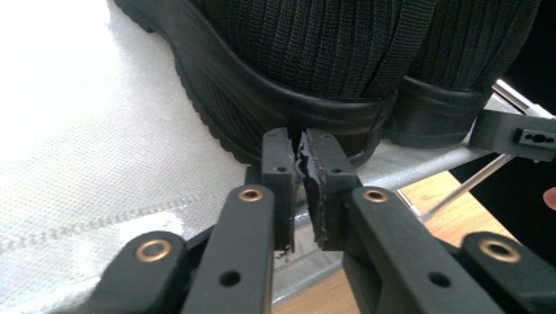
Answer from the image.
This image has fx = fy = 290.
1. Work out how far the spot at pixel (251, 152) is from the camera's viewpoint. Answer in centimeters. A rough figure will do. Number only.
14
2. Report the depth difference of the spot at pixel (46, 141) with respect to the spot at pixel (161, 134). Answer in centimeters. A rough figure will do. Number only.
-3
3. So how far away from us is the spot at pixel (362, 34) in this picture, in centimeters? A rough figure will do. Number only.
11
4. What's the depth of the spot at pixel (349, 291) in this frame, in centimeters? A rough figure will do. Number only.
30
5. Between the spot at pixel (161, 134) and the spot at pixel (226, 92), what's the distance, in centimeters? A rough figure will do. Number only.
5
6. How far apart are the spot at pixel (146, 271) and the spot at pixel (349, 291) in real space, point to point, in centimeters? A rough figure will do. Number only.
30
